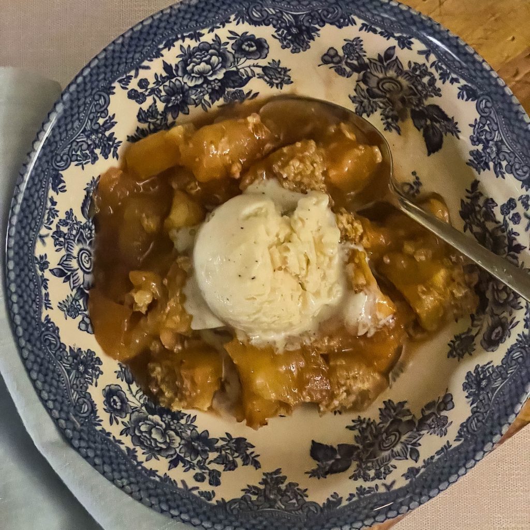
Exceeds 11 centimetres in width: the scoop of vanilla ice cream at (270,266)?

no

